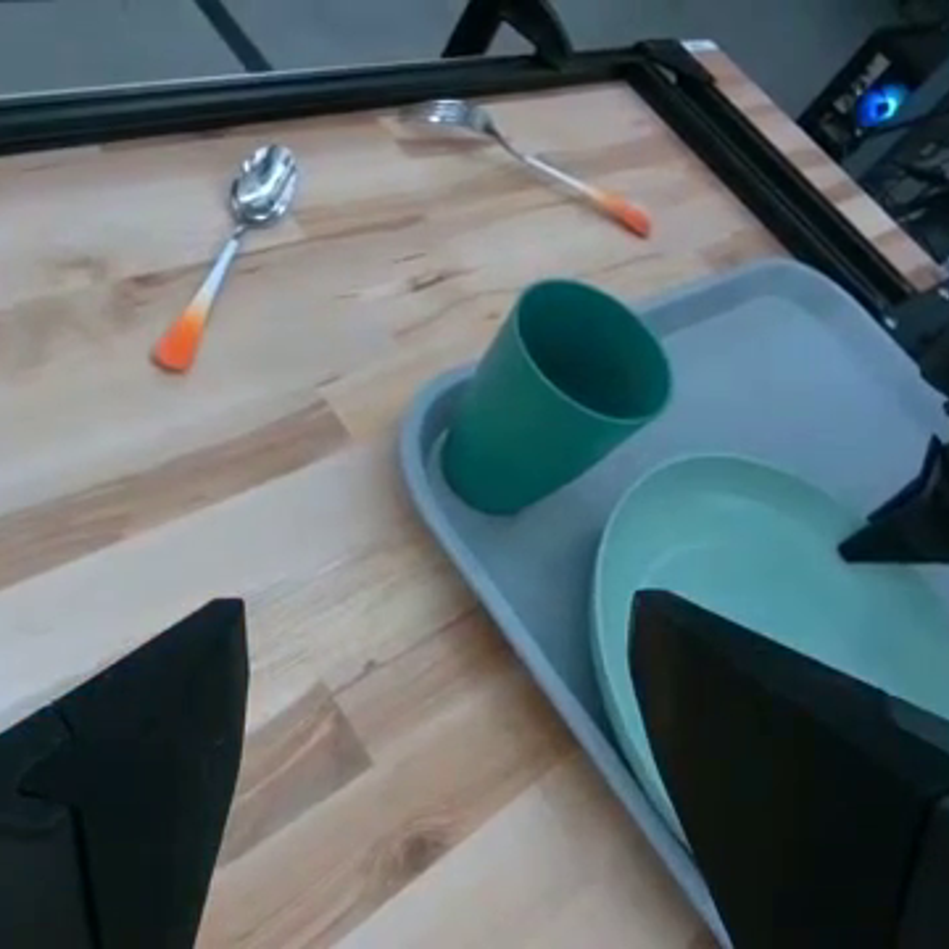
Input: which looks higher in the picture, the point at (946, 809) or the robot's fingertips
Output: the robot's fingertips
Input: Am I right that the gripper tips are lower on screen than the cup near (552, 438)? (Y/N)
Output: Y
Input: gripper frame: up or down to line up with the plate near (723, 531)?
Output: down
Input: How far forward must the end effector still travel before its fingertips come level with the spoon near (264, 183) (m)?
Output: 0.416
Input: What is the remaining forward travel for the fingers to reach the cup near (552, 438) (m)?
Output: 0.245
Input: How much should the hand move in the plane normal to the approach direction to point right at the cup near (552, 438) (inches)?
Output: 2.7 to the right, 1.9 down
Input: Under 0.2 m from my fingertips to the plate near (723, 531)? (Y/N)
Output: N
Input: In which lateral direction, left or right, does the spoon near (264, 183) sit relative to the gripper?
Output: left
